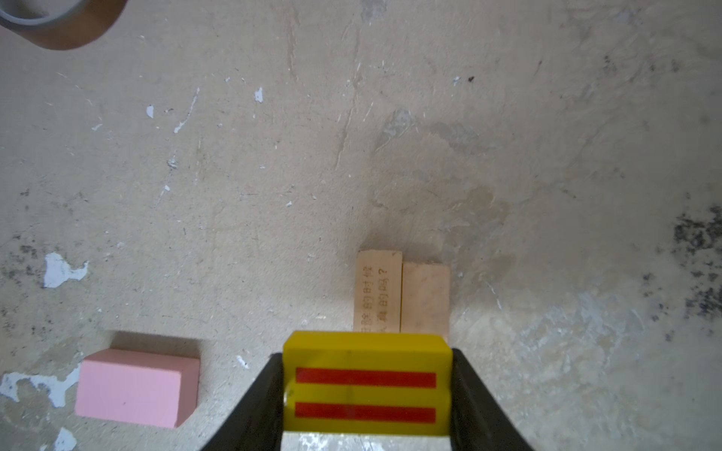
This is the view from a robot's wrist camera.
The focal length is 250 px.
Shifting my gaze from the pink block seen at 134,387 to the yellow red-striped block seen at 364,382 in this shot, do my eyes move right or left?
Right
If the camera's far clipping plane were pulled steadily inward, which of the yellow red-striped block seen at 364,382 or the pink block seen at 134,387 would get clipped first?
The pink block
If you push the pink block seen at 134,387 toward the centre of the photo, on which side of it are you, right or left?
Left
